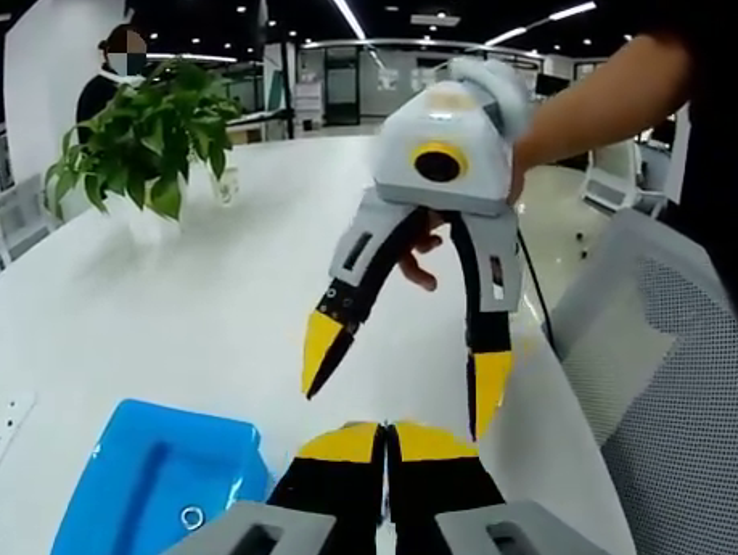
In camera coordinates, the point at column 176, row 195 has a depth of 484 millimetres.
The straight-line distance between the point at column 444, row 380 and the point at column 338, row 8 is 5567 millimetres.
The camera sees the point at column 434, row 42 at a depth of 4946 millimetres.
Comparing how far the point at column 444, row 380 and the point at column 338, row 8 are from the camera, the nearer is the point at column 444, row 380.
